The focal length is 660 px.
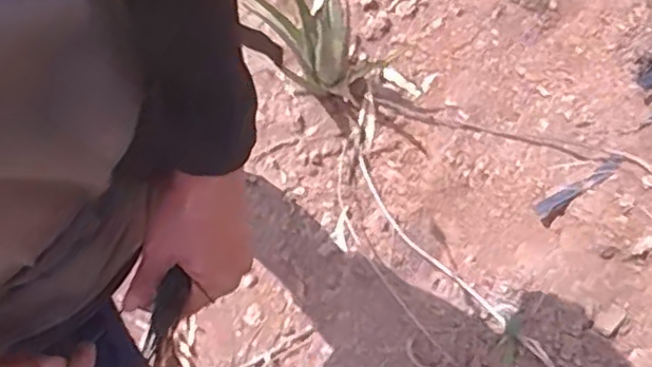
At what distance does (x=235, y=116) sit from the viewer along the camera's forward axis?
18.65 inches

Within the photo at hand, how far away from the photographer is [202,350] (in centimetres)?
132.2

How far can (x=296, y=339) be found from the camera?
50.46 inches

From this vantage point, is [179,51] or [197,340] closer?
[179,51]

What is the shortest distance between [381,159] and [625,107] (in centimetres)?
48.7

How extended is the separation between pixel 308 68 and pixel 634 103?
2.154 ft

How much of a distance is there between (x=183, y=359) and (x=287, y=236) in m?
0.306

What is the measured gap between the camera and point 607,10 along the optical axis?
1.251 m

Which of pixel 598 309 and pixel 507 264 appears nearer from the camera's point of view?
pixel 598 309

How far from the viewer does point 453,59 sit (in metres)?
1.408

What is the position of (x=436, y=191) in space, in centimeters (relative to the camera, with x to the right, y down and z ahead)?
(21.7, 1.5, 128.4)

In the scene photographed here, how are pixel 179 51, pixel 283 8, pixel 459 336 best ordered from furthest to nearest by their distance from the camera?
pixel 283 8 → pixel 459 336 → pixel 179 51

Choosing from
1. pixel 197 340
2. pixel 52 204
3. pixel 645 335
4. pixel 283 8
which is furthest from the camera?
pixel 283 8

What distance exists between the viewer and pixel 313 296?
131.3 cm

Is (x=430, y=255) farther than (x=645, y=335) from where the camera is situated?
Yes

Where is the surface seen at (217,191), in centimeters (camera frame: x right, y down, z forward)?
(-7.0, 0.5, 45.0)

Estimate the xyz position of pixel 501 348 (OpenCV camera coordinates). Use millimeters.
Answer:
(283, 265, 1040)

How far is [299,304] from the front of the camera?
4.317ft

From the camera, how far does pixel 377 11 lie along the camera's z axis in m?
1.514

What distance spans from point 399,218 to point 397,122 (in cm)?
23.8

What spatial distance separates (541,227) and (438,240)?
0.192 metres

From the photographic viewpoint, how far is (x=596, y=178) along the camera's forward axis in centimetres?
106.5

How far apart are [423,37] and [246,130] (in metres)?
1.052
